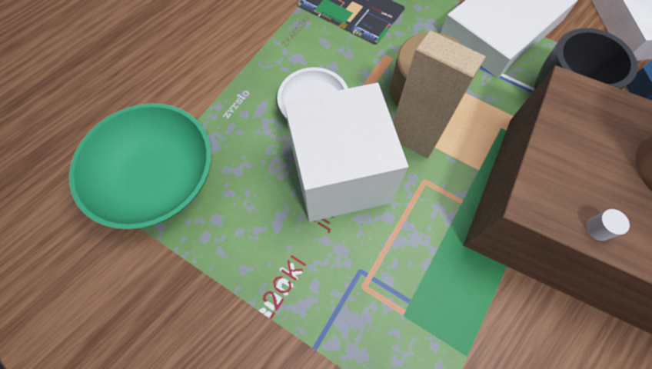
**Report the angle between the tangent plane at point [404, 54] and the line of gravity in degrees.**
approx. 88 deg

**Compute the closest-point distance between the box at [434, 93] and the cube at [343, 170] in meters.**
approx. 0.014 metres

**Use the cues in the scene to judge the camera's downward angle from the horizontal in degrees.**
approx. 67 deg

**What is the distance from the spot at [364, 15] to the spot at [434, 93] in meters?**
approx. 0.156 metres

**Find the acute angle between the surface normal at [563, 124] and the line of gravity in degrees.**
approx. 0 deg

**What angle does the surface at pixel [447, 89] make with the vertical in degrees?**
approx. 0 deg

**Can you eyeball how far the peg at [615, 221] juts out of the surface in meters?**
approx. 0.013 metres

